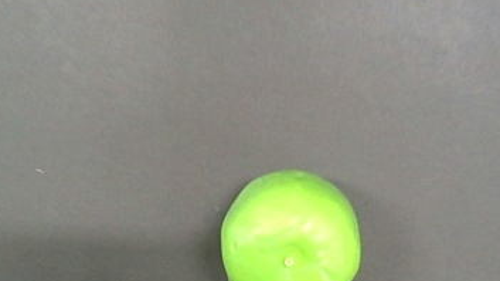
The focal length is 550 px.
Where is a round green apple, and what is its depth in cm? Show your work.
Pixel: (289, 227)
Edge pixels: (221, 243), (360, 243)
Size in pixels = 360 - 221 = 139 px
Real size ≈ 7.0 cm
Depth = focal length · real size / size in pixels = 550 · 7.0 / 139 = 27.7 cm
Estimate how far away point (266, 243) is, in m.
0.263
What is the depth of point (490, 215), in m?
0.335
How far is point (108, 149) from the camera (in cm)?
33.2
